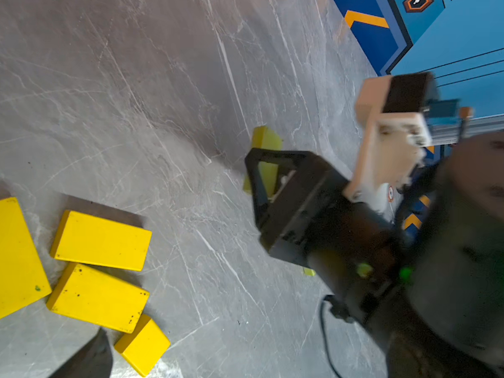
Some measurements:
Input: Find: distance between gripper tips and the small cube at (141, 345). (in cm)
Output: My estimate: 15.9 centimetres.
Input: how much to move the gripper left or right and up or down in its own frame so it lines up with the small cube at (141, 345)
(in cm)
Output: The gripper should go 8.4 centimetres left and 11.0 centimetres down.
